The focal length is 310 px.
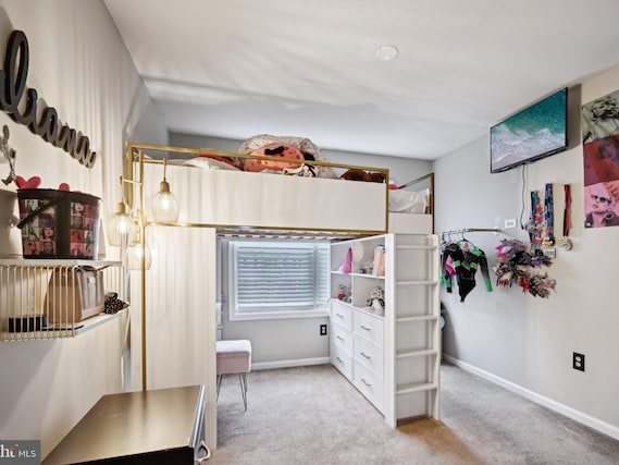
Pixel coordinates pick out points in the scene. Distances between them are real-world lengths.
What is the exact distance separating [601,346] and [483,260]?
1.16 meters

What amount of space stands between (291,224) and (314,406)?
66.2 inches

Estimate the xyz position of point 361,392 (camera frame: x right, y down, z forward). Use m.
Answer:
(0.50, 1.52, 2.99)

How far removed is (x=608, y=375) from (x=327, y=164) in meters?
2.59

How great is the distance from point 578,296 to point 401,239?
150 cm

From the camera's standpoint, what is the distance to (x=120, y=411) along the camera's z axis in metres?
1.31

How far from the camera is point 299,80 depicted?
245 centimetres

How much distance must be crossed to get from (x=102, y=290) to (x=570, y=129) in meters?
3.43

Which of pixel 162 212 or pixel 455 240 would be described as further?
pixel 455 240

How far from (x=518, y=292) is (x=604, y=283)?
0.76 m

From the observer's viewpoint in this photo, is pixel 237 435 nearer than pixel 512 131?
Yes

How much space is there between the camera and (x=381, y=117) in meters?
3.10

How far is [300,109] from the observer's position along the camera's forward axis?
9.70 feet

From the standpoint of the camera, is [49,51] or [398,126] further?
[398,126]

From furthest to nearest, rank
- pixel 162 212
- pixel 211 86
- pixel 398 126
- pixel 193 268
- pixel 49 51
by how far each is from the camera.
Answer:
pixel 398 126
pixel 211 86
pixel 193 268
pixel 162 212
pixel 49 51

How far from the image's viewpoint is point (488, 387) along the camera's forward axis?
10.4ft

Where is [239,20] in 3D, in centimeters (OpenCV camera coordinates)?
(-40, -122, 182)

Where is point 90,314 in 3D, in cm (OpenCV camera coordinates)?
(-71, 27, 104)

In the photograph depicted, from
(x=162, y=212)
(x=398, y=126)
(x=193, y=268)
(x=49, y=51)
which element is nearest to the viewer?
(x=49, y=51)

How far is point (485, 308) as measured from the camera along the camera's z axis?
135 inches

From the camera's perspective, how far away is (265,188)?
7.08 ft

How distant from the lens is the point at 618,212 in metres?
2.24

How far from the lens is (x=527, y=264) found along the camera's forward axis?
2.93 metres
